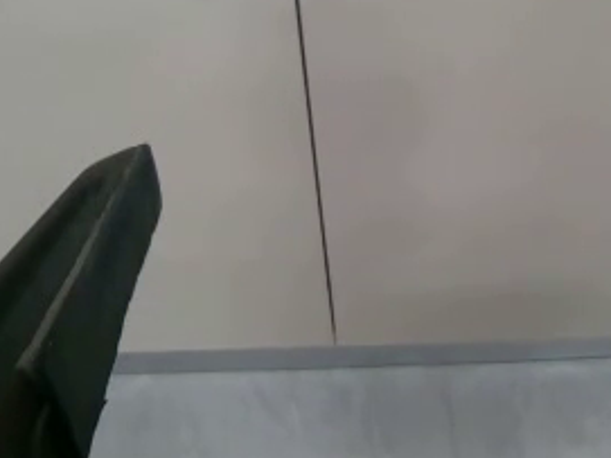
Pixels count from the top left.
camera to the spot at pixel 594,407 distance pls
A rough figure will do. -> 76 cm
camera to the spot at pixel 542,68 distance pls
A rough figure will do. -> 49 cm
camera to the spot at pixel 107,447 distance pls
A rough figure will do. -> 82 cm
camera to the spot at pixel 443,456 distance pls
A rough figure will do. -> 75 cm
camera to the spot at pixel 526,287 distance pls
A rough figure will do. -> 65 cm
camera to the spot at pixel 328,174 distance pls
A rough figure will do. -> 57 cm
